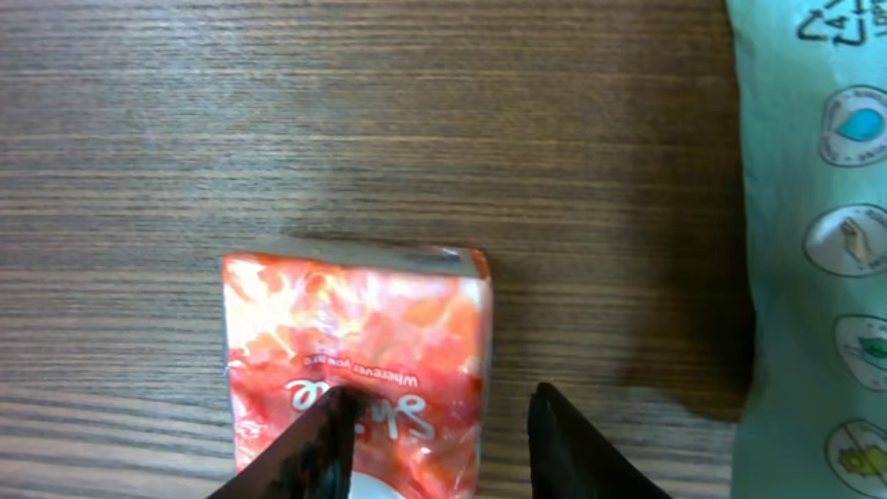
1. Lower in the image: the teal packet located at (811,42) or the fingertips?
The fingertips.
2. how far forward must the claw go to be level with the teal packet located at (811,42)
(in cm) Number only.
1.1
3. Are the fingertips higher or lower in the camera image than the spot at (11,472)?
Higher.
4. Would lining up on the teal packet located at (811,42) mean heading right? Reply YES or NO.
YES.
